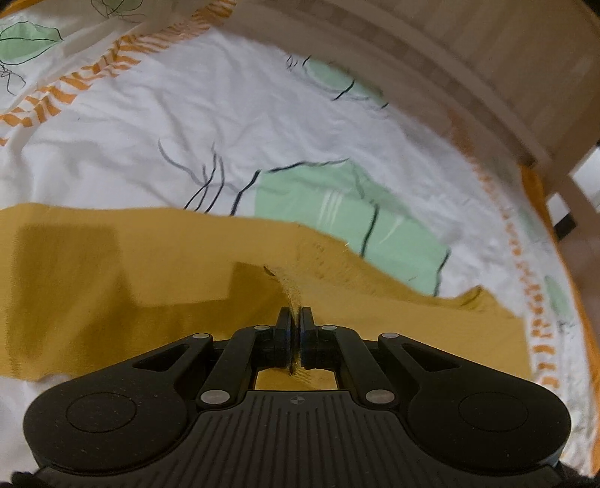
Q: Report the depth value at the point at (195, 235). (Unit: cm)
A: 19 centimeters.
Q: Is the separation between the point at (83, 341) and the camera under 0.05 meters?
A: No.
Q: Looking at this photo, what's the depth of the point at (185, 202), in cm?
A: 21 centimeters.
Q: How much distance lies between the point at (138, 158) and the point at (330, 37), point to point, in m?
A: 0.74 meters.
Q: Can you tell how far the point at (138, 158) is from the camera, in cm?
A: 21 centimeters.
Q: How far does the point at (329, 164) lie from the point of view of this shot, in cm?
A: 32 centimeters.
